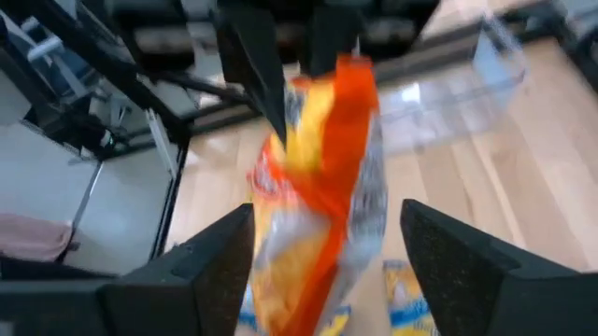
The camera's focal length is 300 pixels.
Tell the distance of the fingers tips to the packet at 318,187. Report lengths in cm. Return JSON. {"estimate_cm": 1.5}
